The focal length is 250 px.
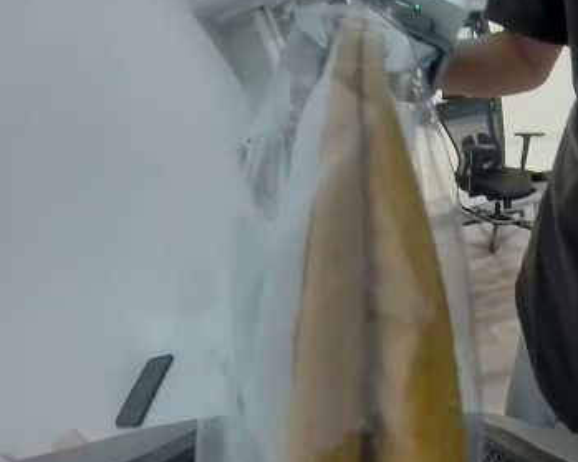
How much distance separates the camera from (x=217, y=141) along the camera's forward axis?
4.174ft

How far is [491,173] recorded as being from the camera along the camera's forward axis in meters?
1.58

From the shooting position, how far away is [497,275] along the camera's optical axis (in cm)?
124.4

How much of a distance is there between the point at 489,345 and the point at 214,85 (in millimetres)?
2036

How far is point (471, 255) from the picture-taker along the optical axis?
1.52m

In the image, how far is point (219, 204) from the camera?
3.559 ft

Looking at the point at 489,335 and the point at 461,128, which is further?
the point at 461,128

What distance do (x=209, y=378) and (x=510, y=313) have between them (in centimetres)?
146.3

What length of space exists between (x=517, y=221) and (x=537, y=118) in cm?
125.2

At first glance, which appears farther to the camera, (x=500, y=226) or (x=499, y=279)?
(x=500, y=226)

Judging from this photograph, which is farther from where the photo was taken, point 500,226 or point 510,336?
point 500,226

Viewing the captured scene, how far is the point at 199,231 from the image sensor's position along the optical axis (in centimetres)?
89.2

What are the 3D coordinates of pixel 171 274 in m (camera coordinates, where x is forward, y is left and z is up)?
(0.687, 0.330, -0.108)

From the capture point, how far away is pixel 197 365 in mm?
436

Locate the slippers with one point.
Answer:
(366, 370)

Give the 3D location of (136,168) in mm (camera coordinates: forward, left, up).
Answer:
(698, 428, 190)

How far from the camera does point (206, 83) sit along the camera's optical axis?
1337 millimetres

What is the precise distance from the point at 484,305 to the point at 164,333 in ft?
4.96
